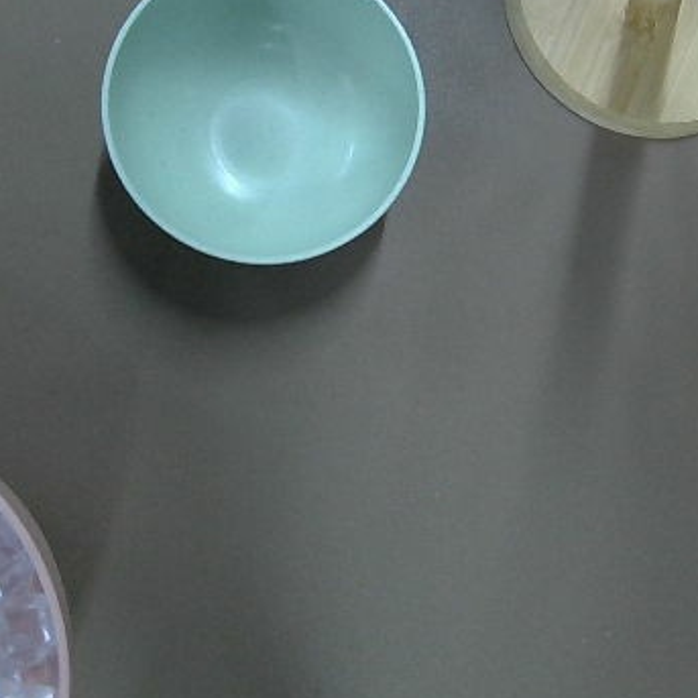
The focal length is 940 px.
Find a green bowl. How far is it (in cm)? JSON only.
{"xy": [265, 100], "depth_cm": 44.0}
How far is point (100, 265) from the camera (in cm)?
43.7
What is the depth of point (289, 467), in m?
0.433
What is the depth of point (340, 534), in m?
0.431
